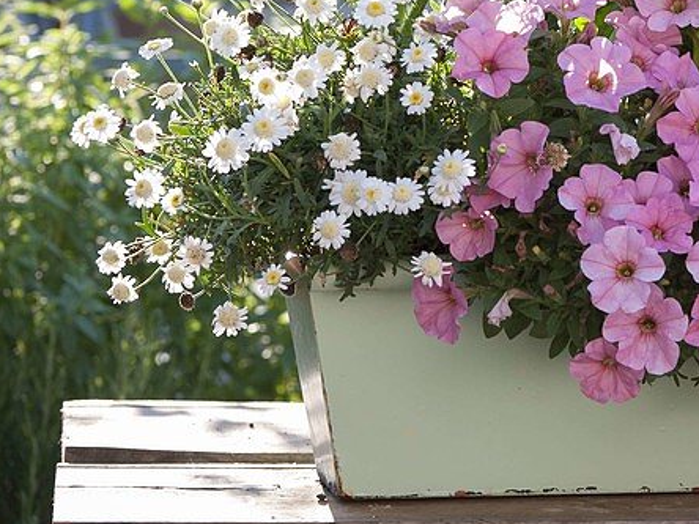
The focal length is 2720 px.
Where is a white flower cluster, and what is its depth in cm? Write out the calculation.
Pixel: (265, 126)
Opposite edges: (99, 250), (432, 36)
Span in the image = sqrt((432 - 99)^2 + (250 - 36)^2) = 396 px
Actual span: about 27.8 cm
Distance from the camera = focal length * actual span / span in the image = 2720 * 27.8 / 396 = 190.9 cm
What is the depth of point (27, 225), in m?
2.68
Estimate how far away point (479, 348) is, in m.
1.90
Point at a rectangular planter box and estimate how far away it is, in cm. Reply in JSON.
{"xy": [528, 414], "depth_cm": 191.8}
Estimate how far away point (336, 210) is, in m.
1.86
